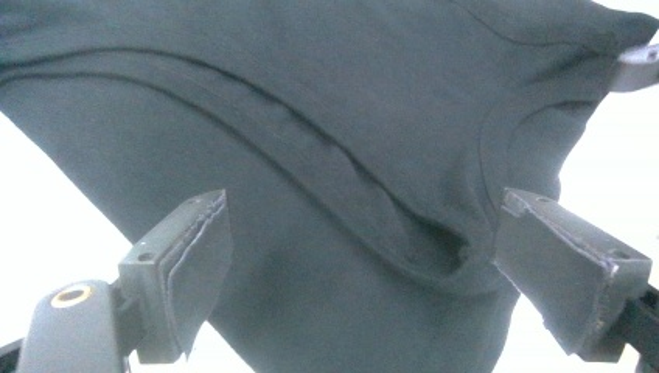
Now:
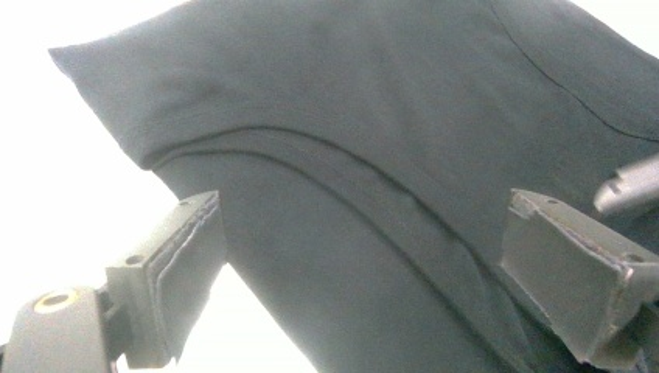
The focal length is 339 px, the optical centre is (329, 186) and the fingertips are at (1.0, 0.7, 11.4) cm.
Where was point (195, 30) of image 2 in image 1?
out of view
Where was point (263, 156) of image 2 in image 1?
[120, 77]
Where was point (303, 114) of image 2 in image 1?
[168, 35]
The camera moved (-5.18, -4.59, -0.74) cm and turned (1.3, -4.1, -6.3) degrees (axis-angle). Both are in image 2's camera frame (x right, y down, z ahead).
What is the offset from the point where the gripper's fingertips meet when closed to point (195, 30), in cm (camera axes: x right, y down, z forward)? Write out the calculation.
Same point in image 1: out of view, so can't triangulate
Depth ≈ 21.7 cm
Right of the camera ≈ -8.7 cm
Down from the camera ≈ -10.1 cm
Offset = (right, down, depth) - fingertips = (-8.7, -10.1, 21.7) - (1.0, 0.7, 11.4) = (-9.7, -10.8, 10.3) cm
Between the fingers? no
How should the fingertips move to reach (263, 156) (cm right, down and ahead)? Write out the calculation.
Same point in image 1: (120, 77)
Lens distortion: small
Without the rotation = (120, 77) rotated by (-1.3, 4.1, 6.3) degrees = (165, 70)
Disparity in x = 165 - 263 = -98 px
Pixels from centre = 165 - 329 = -164 px
Depth = (focal length × move right - pixels from centre × move ahead) / disparity = (339 × (-5.18) - (-164) × (-0.74)) / (-98) = (-1756.02 - 121.36) / (-98) = -1877.38 / (-98) = 19.2 cm
Right of the camera = (x - centre x) × depth / focal length = (263 - 329) × 19.2 / 339 = -3.7 cm
Down from the camera = (y - centre y) × depth / focal length = (156 - 186) × 19.2 / 339 = -1.7 cm
Offset = (right, down, depth) - fingertips = (-3.7, -1.7, 19.2) - (1.0, 0.7, 11.4) = (-4.7, -2.4, 7.8) cm
Between the fingers? no
